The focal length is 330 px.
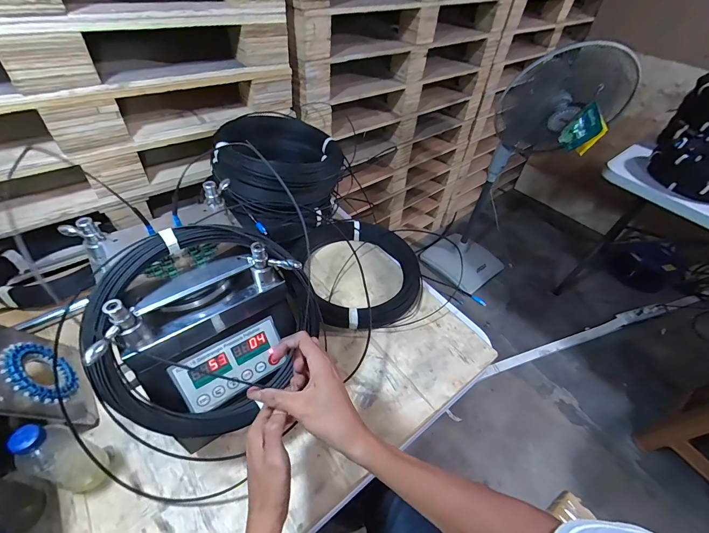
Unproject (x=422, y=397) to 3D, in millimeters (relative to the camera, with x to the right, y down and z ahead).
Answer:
(128, 248, 632)

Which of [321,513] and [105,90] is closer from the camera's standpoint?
[321,513]

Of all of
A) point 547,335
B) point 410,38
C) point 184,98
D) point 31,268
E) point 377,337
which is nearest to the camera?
point 377,337

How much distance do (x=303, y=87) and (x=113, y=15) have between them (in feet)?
1.602

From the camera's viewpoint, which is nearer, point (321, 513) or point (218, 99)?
point (321, 513)

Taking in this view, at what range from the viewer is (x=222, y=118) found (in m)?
0.940

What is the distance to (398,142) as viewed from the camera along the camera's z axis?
4.777 feet

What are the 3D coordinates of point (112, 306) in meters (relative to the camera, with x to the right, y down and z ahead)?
(-0.272, 0.045, 0.376)

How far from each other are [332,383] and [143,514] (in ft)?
1.216

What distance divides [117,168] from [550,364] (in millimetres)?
1870

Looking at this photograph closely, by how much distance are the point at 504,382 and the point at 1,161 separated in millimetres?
1792

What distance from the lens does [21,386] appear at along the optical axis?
1.591 feet

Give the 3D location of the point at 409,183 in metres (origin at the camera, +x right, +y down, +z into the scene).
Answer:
(0.281, -0.422, 1.704)

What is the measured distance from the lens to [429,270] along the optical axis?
2.003 m

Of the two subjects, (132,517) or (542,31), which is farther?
(542,31)

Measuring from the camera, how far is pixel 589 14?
1966mm

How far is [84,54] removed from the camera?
681 millimetres

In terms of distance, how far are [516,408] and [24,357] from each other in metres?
1.585

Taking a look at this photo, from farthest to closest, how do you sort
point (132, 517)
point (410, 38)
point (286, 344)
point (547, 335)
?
1. point (547, 335)
2. point (410, 38)
3. point (132, 517)
4. point (286, 344)

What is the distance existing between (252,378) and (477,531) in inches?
13.48

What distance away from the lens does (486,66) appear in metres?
1.596

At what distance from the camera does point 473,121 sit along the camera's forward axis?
177.0 cm

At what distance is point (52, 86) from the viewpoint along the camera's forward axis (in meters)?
0.672
